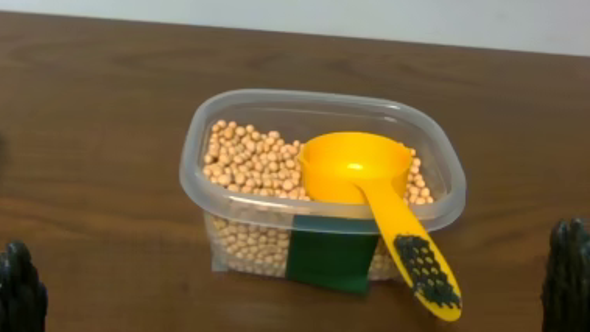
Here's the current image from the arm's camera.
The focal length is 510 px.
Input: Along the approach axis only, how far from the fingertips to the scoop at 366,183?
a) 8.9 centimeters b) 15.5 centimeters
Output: b)
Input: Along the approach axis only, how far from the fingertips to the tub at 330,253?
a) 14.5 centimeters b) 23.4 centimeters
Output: a)
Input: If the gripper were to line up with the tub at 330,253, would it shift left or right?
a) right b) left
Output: a)
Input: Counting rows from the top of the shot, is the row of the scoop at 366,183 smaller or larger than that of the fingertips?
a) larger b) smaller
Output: b)
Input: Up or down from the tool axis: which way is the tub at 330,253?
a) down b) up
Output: a)
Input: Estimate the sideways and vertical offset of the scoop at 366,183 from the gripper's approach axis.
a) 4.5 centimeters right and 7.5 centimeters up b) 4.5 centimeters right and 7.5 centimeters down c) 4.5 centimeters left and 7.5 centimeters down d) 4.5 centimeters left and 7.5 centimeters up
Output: b)
